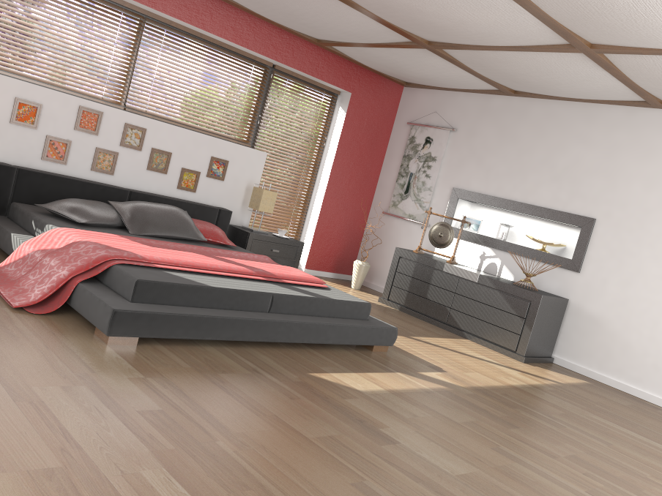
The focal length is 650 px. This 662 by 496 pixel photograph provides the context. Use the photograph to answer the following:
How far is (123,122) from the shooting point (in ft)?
17.8

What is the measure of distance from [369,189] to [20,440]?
6.08 meters

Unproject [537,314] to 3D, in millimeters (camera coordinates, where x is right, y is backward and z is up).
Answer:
(1773, -5626, -568)

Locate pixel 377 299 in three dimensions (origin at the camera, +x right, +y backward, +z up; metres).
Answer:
(0.50, -6.98, -0.55)

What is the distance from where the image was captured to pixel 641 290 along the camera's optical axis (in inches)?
220

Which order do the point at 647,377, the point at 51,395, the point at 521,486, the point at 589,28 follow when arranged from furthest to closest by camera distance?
the point at 647,377 → the point at 589,28 → the point at 521,486 → the point at 51,395

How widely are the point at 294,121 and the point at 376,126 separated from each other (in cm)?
110

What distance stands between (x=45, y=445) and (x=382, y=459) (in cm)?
130

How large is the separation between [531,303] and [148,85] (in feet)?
12.9

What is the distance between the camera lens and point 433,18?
175 inches

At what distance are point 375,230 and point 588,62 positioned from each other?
352cm

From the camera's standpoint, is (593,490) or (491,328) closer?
(593,490)

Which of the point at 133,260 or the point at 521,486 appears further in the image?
the point at 133,260

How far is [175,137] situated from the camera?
579 cm

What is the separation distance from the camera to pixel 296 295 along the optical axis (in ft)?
13.5

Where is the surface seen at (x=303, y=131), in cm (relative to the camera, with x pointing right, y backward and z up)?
(-30, -713, 129)

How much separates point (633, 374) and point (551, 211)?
1.63 meters

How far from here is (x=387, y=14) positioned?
15.6 ft

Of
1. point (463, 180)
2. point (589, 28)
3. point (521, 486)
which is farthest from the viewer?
point (463, 180)

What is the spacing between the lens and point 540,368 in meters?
5.61

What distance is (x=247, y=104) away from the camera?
6549mm

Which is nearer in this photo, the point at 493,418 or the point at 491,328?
the point at 493,418

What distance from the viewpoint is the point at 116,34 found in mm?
5468
